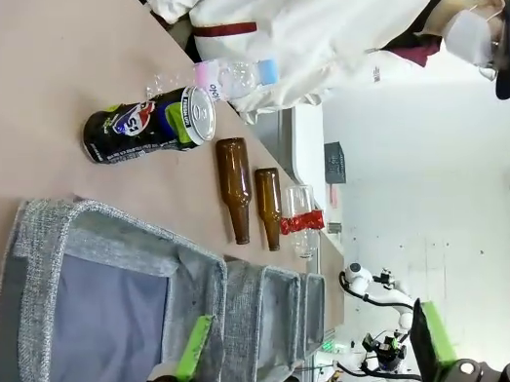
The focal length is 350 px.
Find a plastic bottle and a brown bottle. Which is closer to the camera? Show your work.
Plastic bottle: at (228, 79), depth ≈ 40.2 cm
Brown bottle: at (233, 167), depth ≈ 60.8 cm
Compare the depths: 40.2 < 60.8
Closer: plastic bottle
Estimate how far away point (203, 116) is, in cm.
31.5
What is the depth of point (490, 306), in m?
2.75
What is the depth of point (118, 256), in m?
0.37
